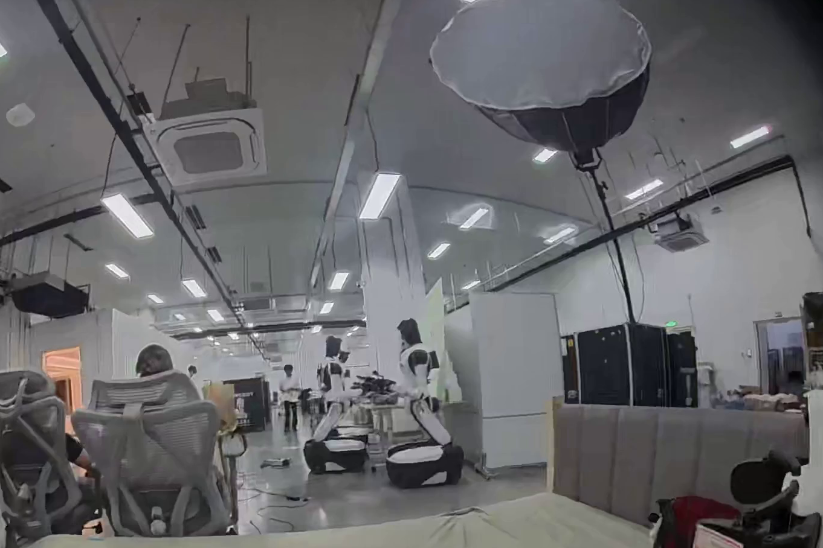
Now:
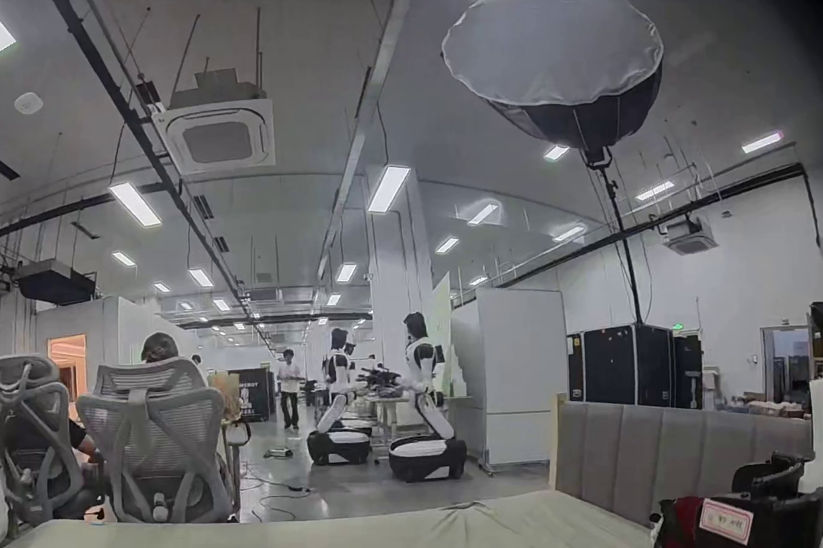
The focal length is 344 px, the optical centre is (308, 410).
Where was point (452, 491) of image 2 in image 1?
[450, 497]
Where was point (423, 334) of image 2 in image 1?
[417, 340]
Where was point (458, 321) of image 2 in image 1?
[452, 327]
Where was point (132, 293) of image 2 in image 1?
[126, 305]
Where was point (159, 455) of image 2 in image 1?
[155, 469]
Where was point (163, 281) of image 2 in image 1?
[156, 292]
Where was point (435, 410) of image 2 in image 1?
[431, 415]
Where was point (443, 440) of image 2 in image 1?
[439, 446]
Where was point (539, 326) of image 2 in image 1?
[533, 328]
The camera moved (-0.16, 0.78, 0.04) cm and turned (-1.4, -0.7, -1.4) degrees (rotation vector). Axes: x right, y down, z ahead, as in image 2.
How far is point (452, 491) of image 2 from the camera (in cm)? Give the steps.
Same point in image 1: (450, 497)
Lens distortion: too large to triangulate
Depth ≈ 255.6 cm
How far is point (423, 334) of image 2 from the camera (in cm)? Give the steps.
Same point in image 1: (417, 340)
Lens distortion: small
Without the rotation = (417, 340) rotated by (1.4, 0.7, 1.4) degrees = (424, 334)
Parallax in x = 424 − 423 = 1 px, too small to triangulate
Depth ≈ 301.2 cm
